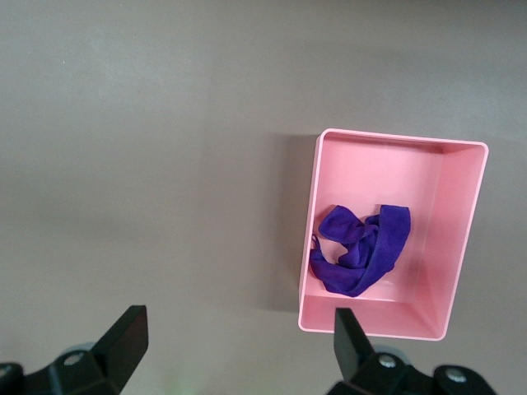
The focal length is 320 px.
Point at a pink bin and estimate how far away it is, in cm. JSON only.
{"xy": [365, 170], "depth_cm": 55.6}
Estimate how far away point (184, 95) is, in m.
0.531
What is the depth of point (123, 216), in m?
0.578
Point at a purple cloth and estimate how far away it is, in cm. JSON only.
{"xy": [374, 243], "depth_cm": 54.0}
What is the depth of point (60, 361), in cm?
10.3
